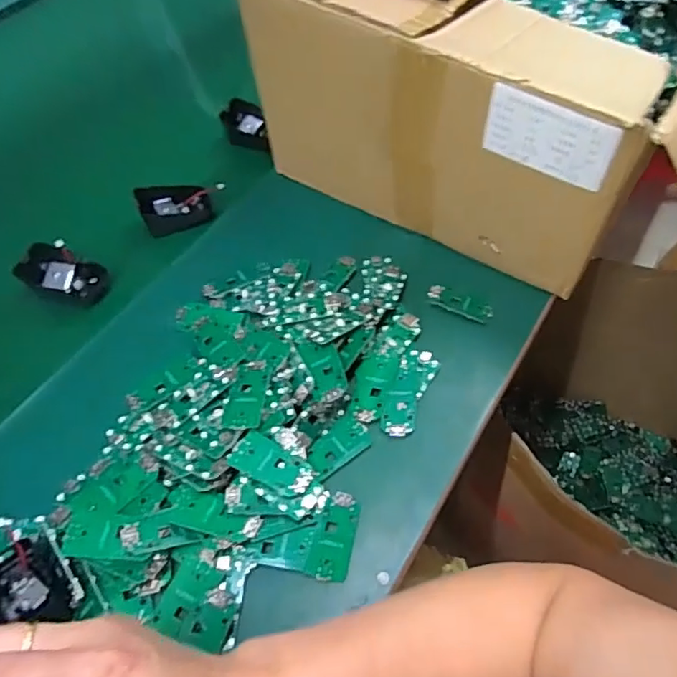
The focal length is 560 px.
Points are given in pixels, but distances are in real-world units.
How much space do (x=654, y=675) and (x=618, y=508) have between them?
86.1 centimetres

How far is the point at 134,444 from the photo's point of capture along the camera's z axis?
0.49 meters

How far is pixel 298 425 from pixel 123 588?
16.4cm

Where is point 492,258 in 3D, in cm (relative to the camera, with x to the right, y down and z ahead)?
(15.7, -8.0, 54.7)

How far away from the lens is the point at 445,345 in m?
0.52

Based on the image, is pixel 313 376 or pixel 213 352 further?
pixel 213 352

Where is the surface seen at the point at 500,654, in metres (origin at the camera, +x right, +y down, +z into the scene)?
(0.090, 0.174, 0.296)

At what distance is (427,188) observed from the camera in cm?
53.9

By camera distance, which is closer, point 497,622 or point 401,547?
point 497,622

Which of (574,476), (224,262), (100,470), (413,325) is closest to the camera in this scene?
(100,470)

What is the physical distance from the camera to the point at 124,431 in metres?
0.50

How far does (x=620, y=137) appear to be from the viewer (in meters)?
0.37

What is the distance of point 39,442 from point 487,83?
0.49 meters

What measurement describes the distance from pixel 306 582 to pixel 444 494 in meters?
0.12

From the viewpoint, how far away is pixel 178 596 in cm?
42.8

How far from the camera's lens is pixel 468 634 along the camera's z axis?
298 mm

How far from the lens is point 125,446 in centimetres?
49.2

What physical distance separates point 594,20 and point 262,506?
560 millimetres

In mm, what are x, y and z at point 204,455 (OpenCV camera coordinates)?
(-99, 92, 468)

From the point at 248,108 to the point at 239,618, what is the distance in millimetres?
547

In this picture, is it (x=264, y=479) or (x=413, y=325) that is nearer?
(x=264, y=479)

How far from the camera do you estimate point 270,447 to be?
465mm

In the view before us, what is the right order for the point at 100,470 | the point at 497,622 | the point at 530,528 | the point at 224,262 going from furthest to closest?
the point at 530,528
the point at 224,262
the point at 100,470
the point at 497,622
